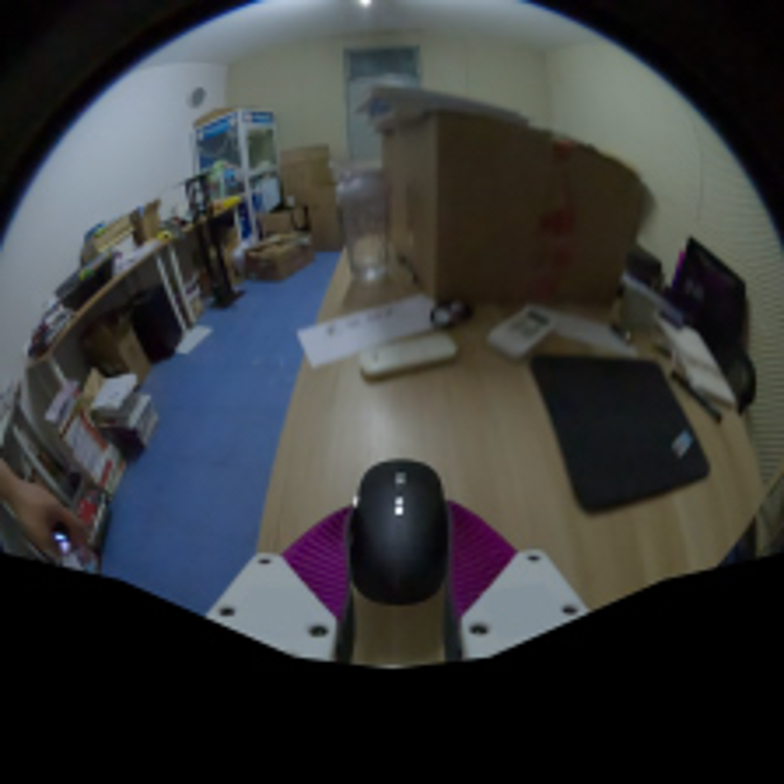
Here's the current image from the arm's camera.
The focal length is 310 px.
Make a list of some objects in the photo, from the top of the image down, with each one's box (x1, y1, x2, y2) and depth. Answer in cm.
- cardboard box: [382, 112, 644, 308]; 35.6 cm
- cardboard box: [280, 147, 336, 206]; 232.4 cm
- clear glass vase: [336, 168, 388, 284]; 41.0 cm
- cardboard box: [308, 200, 343, 252]; 262.0 cm
- cardboard box: [259, 210, 301, 238]; 250.9 cm
- cardboard box: [245, 238, 315, 280]; 221.6 cm
- white paper sheet: [298, 294, 434, 368]; 40.5 cm
- white calculator: [486, 304, 556, 360]; 39.6 cm
- white paper sheet: [542, 308, 637, 357]; 43.0 cm
- white power strip: [360, 332, 458, 378]; 35.4 cm
- black mouse pad: [532, 357, 710, 511]; 26.5 cm

